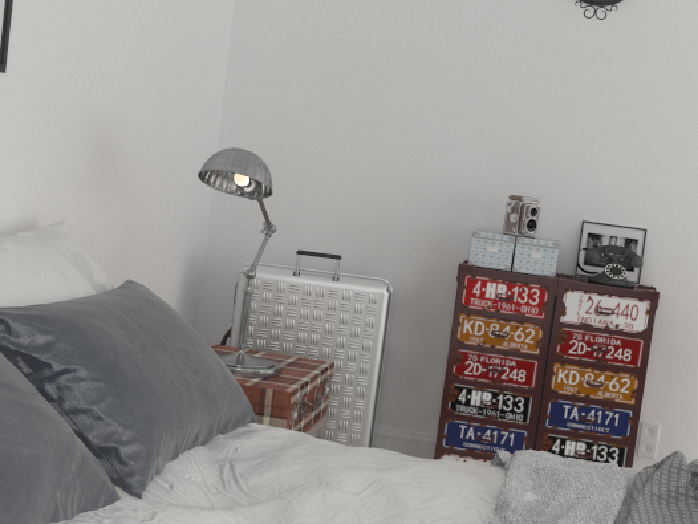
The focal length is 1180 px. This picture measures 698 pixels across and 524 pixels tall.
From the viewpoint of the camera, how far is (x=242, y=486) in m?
2.52

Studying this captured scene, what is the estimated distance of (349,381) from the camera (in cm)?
455

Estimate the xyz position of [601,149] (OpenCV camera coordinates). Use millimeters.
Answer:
(994, -444, 4579)

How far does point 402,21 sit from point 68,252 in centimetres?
216

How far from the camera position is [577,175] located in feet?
15.1

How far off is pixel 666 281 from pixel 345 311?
1.27 m

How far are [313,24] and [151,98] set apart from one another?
962mm

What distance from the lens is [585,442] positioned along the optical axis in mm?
4371

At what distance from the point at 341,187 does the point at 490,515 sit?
247 centimetres

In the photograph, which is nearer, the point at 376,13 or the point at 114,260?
the point at 114,260

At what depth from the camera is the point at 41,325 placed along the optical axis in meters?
2.40

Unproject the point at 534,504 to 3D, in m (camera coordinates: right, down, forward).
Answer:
(0.41, 0.53, 2.55)

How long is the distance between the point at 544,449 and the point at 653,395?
1.75ft

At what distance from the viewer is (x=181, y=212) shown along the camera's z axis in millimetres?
4534

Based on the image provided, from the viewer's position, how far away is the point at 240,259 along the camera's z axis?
4.88 meters

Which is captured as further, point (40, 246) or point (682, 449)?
point (682, 449)

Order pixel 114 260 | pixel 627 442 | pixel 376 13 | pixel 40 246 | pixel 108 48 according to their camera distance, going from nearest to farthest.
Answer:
1. pixel 40 246
2. pixel 108 48
3. pixel 114 260
4. pixel 627 442
5. pixel 376 13

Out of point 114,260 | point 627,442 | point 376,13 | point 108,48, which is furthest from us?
point 376,13

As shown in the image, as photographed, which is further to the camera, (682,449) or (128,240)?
(682,449)

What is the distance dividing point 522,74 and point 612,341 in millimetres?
1116

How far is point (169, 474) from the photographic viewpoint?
97.1 inches

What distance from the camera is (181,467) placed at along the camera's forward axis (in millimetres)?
2528

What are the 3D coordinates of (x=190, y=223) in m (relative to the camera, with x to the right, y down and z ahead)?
(-0.62, -0.15, 4.66)
